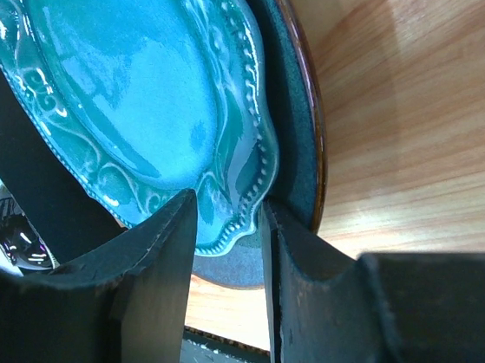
the teal plate at column 120, row 25 left-right offset - left 48 mm
measured depth of the teal plate at column 120, row 25 - 161 mm
